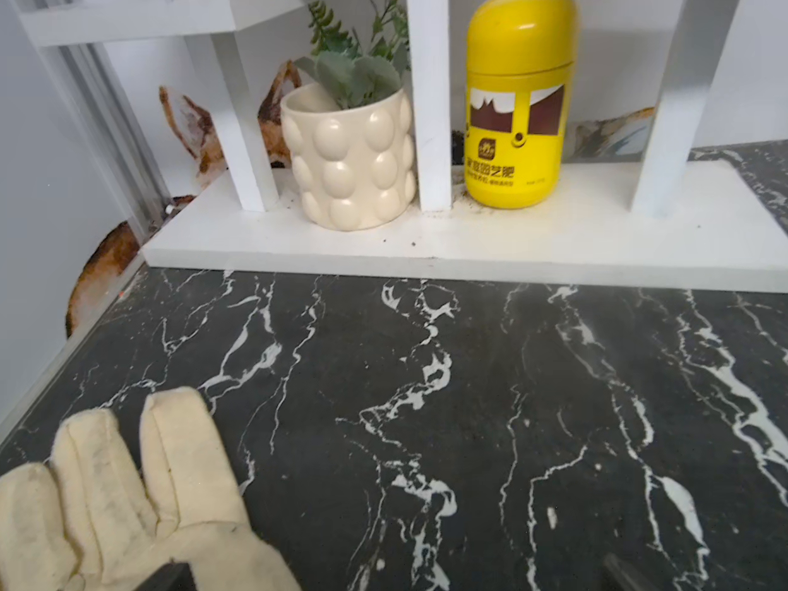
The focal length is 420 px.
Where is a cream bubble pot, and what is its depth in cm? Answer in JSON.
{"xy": [352, 167], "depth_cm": 29.3}
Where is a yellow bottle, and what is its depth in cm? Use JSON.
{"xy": [518, 107], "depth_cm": 27.7}
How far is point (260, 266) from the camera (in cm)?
32.6
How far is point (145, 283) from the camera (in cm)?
33.5
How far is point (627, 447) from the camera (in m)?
0.194
